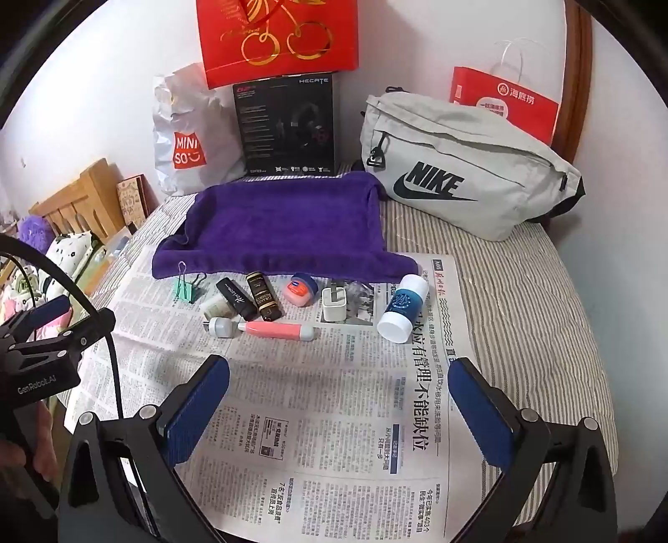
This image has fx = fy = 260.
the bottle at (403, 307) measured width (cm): 3.6
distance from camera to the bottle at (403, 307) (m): 0.261
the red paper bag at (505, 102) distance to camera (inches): 12.8
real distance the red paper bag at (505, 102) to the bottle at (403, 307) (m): 0.461
